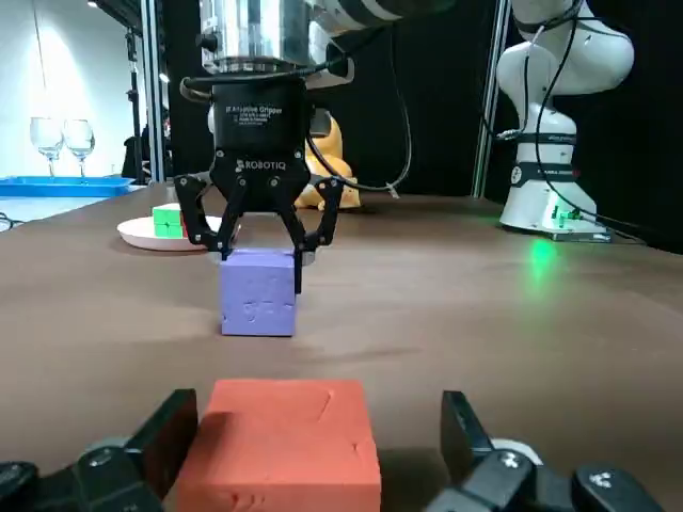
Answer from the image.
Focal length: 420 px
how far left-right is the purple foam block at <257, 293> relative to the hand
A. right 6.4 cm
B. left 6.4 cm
B
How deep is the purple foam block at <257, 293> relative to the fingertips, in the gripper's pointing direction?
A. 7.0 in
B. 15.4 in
A
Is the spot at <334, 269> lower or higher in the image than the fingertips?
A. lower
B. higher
B
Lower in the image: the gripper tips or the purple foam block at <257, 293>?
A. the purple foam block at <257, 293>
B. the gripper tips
B
